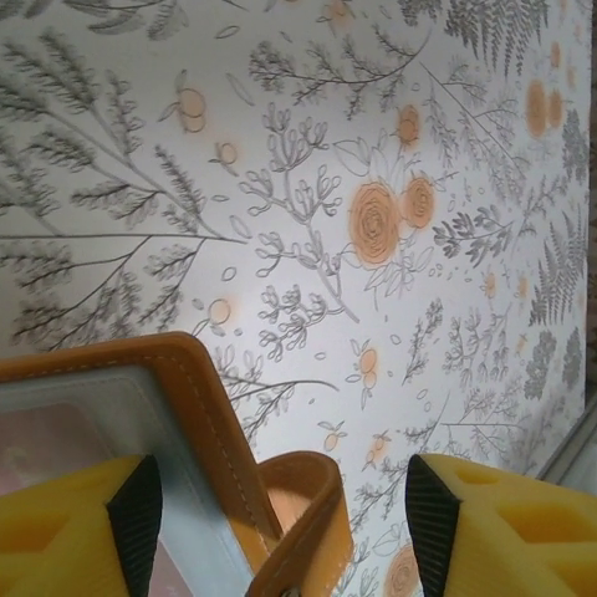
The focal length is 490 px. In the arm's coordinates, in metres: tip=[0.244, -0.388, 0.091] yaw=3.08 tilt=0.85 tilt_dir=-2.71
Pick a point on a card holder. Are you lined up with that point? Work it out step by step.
Card holder: at (280, 552)
Where the gripper would land, going straight down: (284, 476)
Offset right in the picture: about -0.011 m
Offset up in the picture: about -0.007 m
Picture right, in the arm's axes = (cos(yaw), sin(yaw)) = (cos(3.08), sin(3.08)) = (-0.998, 0.062)
Picture up, in the arm's axes = (-sin(yaw), cos(yaw)) = (-0.062, -0.998)
Move = offset right * picture right + offset up * picture up = -0.011 * (-0.998, 0.062) + (-0.007) * (-0.062, -0.998) = (0.011, 0.006) m
Goal = tip + move = (0.244, -0.388) + (0.011, 0.006) = (0.255, -0.382) m
Length of the move = sqrt(0.011^2 + 0.006^2) = 0.013 m
Lined up (within 0.02 m)? 0.013 < 0.02, so yes
